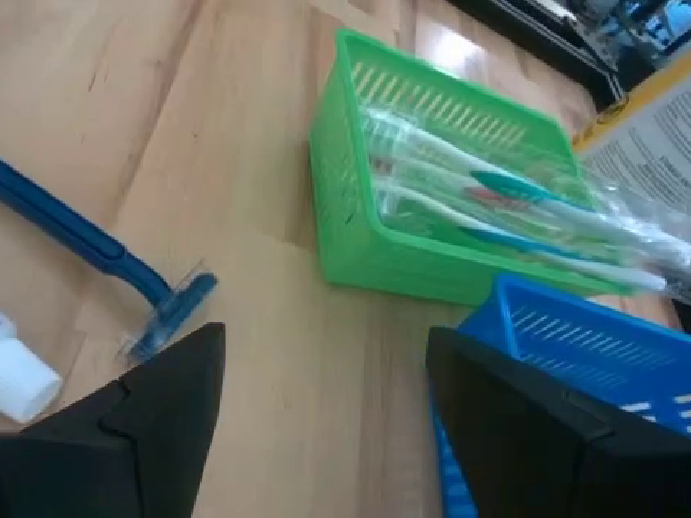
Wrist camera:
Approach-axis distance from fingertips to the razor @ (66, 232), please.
Roughly 1.9 inches.
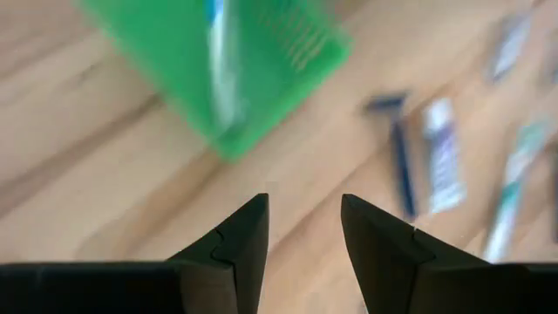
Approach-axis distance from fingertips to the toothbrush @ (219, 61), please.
Roughly 5.3 inches.
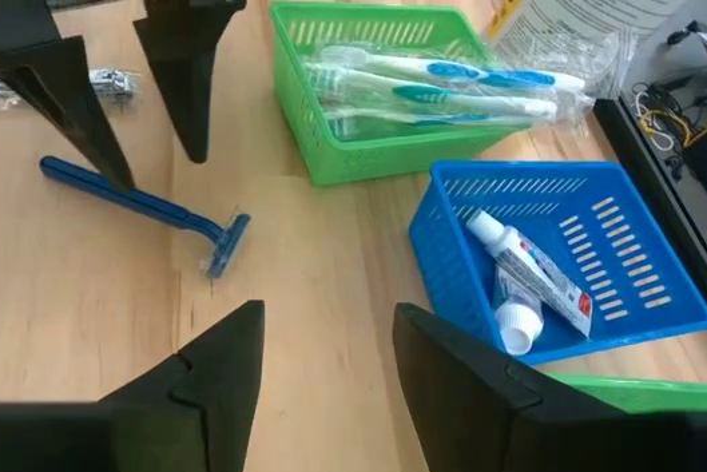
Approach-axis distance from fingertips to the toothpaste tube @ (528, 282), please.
Roughly 6.1 inches.
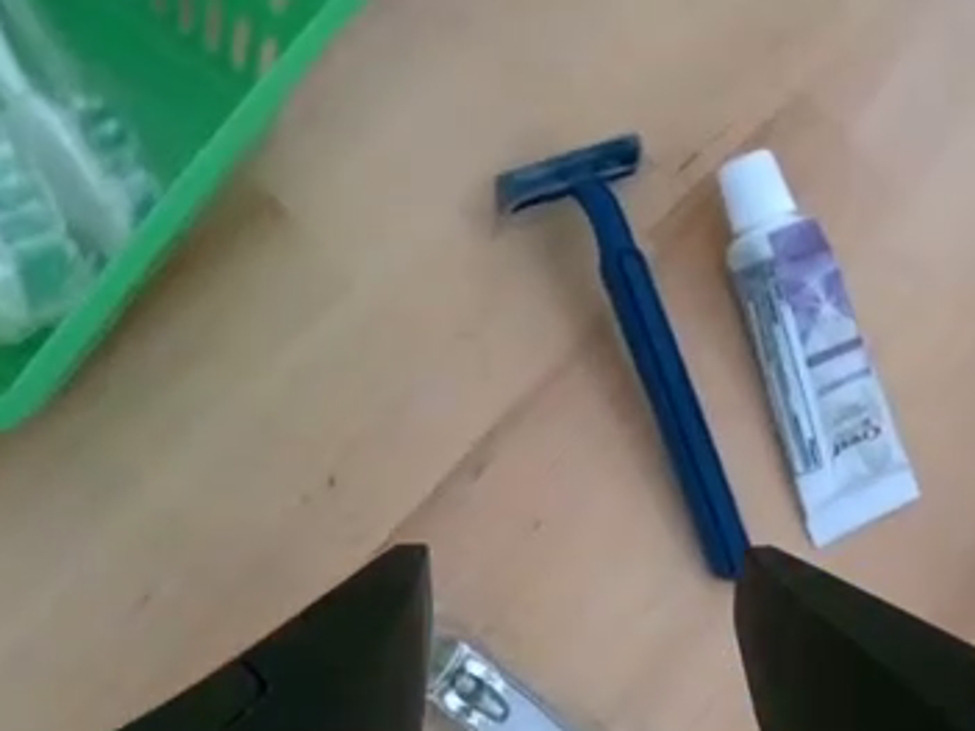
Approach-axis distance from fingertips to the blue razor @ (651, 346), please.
Roughly 4.5 inches.
